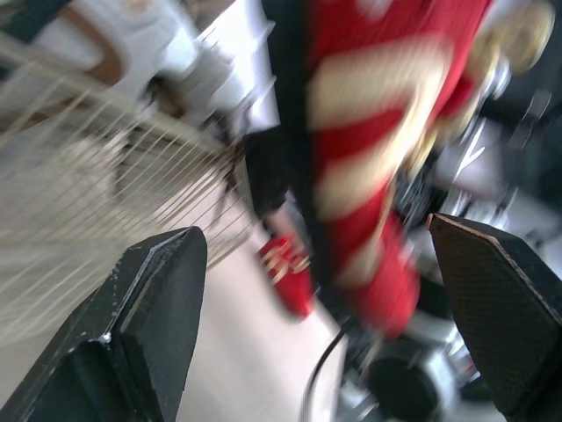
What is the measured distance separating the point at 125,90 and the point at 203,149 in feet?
0.321

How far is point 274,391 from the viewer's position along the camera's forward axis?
1.264 ft

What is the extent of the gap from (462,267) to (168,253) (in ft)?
0.227

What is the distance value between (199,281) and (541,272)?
78 millimetres

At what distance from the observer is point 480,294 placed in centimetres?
7.7

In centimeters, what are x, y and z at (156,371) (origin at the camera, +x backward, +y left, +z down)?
(-6.3, 2.4, 3.0)

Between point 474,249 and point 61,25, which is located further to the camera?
point 61,25

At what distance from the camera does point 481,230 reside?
0.266ft

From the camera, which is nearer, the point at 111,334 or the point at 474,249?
the point at 111,334

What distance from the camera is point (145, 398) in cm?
6.2

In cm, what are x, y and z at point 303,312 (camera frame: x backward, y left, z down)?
(-56.4, -3.0, 17.1)

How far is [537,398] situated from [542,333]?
13 millimetres

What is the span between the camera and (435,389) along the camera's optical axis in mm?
259

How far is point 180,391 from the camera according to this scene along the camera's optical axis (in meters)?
0.075

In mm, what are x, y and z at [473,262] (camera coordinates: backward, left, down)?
(-80, -43, 13)

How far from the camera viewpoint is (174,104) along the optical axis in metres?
0.241

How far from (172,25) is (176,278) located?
14.3cm

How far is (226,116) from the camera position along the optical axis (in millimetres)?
248

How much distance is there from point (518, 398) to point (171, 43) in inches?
7.23

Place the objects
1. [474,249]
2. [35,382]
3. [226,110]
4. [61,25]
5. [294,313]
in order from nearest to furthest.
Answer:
[35,382] < [474,249] < [61,25] < [226,110] < [294,313]

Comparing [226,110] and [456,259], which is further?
[226,110]

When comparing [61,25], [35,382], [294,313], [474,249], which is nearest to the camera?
[35,382]

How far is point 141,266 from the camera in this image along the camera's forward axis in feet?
0.225
